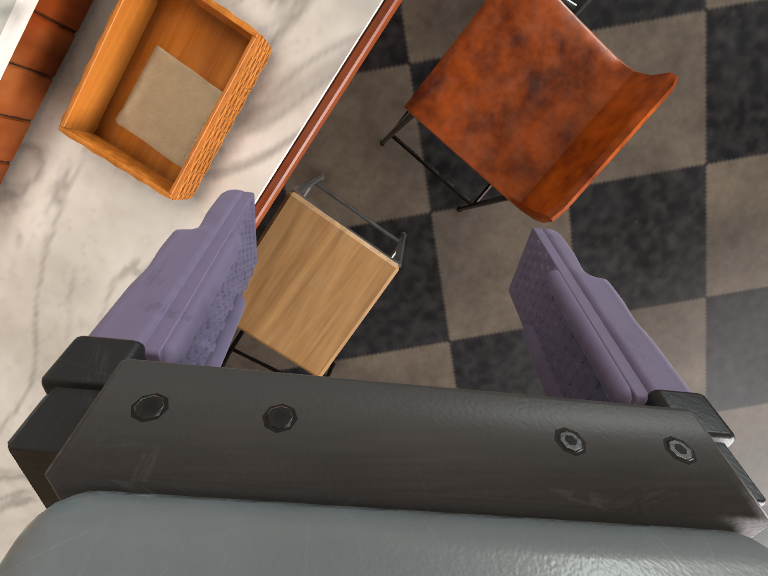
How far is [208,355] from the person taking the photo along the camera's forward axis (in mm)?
108

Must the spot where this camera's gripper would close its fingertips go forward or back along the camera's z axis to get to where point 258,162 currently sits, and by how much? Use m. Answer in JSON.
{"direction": "forward", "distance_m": 0.640}

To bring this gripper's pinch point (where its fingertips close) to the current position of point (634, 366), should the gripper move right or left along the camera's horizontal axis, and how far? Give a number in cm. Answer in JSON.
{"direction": "right", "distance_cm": 5.3}

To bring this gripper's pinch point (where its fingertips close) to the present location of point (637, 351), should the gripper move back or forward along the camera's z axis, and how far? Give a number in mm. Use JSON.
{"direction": "back", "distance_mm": 54}

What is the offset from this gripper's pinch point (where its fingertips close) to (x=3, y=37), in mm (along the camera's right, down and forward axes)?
(-544, -341, 453)

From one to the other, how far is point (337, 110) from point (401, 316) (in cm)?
86.0

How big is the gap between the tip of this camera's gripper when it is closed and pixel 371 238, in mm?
1597

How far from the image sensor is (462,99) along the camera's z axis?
0.93 metres

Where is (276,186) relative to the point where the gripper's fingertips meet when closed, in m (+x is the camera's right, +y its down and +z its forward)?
(-0.206, -0.176, 0.651)

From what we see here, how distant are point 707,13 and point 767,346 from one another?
1407 mm

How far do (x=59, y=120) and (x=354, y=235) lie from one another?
23.26 inches

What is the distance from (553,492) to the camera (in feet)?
0.19

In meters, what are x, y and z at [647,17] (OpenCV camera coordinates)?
(0.978, -1.004, 1.580)

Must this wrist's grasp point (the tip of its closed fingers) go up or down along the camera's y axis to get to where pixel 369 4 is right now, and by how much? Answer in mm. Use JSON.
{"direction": "up", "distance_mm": 477}

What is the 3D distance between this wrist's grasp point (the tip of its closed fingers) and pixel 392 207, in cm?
159.0

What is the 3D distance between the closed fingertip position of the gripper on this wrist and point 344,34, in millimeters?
738

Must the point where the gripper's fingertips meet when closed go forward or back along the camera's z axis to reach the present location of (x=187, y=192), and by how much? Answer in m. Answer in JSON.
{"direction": "forward", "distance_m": 0.614}

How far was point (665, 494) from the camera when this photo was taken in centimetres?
5.9

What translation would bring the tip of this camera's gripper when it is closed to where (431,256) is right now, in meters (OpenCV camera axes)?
(0.194, -0.115, 1.608)

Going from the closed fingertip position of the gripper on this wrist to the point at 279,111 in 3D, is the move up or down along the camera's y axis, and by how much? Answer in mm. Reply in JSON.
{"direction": "up", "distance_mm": 305}
